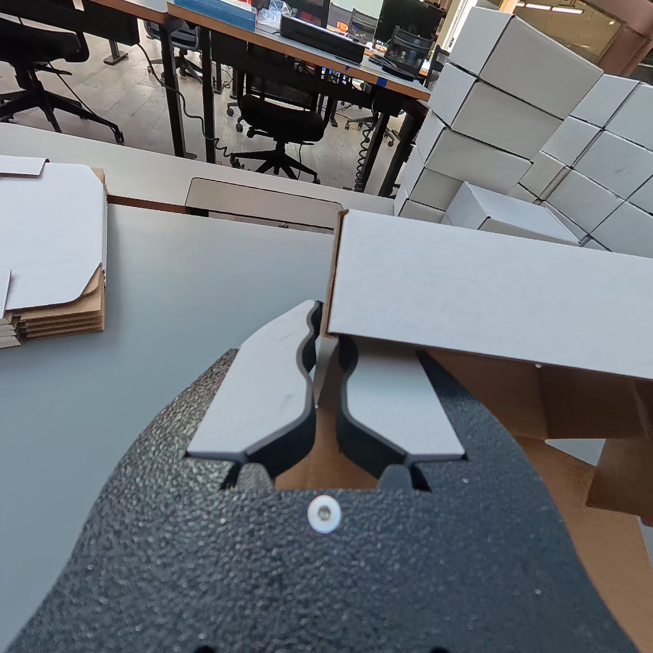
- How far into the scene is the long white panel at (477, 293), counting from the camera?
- 8.4 centimeters.
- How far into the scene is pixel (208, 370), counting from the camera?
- 8.5 centimeters.
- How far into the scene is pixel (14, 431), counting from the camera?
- 17.8 centimeters.
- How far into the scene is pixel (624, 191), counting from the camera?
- 38.0 centimeters.
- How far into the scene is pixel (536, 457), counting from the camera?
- 20.1 centimeters.
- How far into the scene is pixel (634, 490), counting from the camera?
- 15.1 centimeters.
